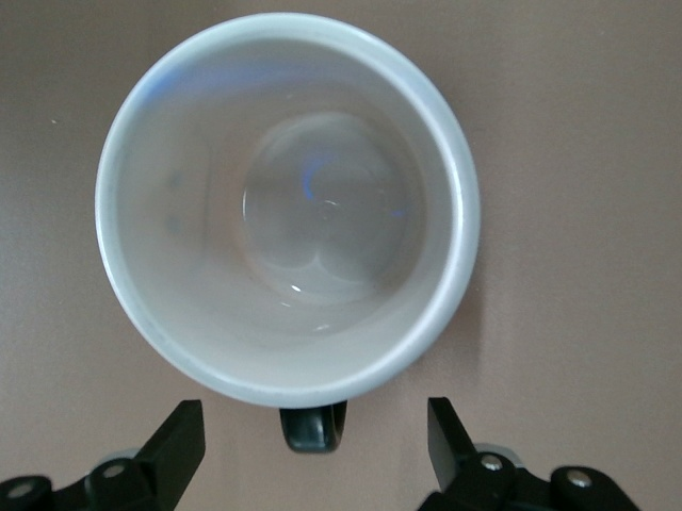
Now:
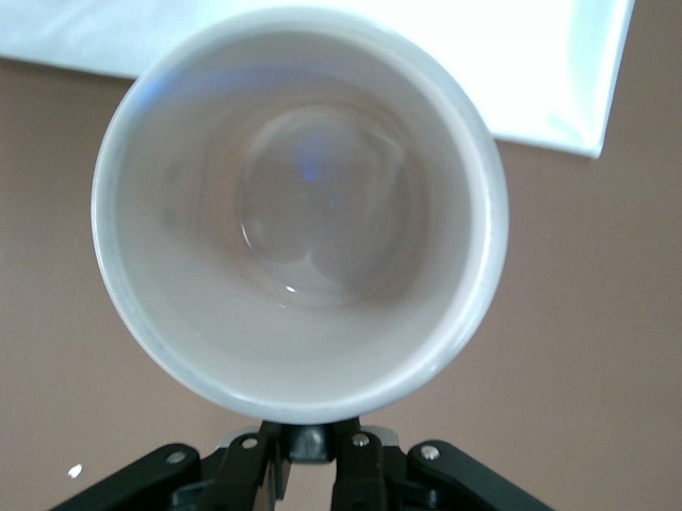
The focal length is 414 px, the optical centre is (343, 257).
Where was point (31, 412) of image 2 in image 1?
[19, 400]
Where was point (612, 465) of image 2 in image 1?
out of view
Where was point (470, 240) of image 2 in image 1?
moved
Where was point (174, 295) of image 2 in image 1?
moved
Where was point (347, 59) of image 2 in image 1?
moved
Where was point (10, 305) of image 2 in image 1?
out of view
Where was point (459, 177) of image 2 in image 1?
moved
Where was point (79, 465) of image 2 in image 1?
hidden
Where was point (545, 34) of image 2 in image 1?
out of view
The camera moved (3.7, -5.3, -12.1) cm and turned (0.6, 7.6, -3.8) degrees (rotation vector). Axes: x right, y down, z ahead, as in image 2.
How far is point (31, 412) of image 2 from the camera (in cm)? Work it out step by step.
In image 1: (19, 400)
Lens distortion: small
With the camera's turn undone = (19, 400) rotated by (-0.6, -7.6, 3.8) degrees = (-93, 397)
Shift in x = -93 - 31 = -124 px
Pixels from centre = -93 - 343 = -436 px
Depth = (focal length × move right - pixels from centre × move ahead) / shift = (414 × 3.7 - (-436) × (-12.1)) / (-124) = (1531.8 - 5275.6) / (-124) = -3743.8 / (-124) = 30.2 cm
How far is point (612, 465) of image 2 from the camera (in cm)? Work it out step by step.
In image 1: out of view, so can't triangulate
Depth by eye ≈ 32.9 cm
